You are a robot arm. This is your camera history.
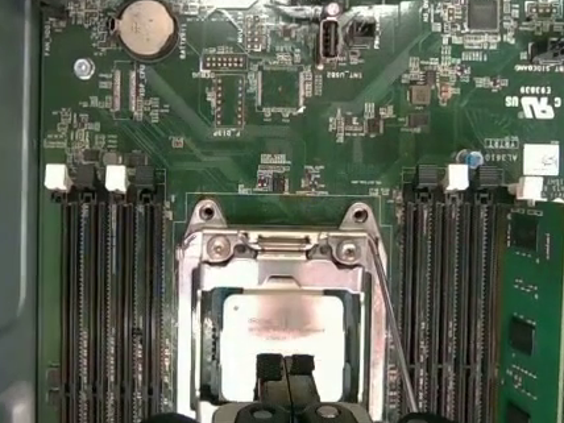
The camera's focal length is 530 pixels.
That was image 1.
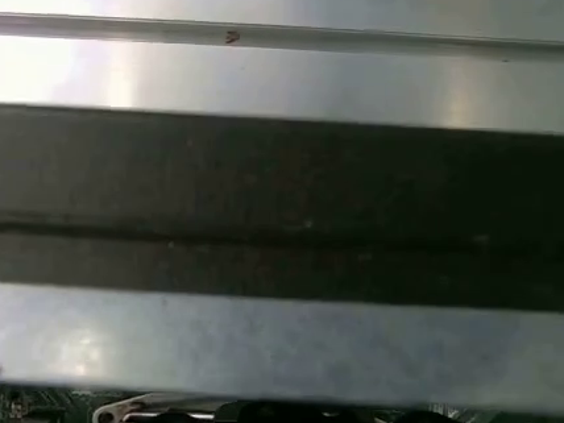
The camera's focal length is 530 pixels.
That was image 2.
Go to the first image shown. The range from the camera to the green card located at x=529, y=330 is 7 in.
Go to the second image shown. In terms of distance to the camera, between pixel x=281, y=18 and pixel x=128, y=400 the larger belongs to pixel x=281, y=18.
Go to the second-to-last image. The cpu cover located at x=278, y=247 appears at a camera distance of 7 in.
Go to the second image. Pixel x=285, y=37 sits 9 in from the camera.
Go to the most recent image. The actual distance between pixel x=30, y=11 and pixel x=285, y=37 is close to 4 in.
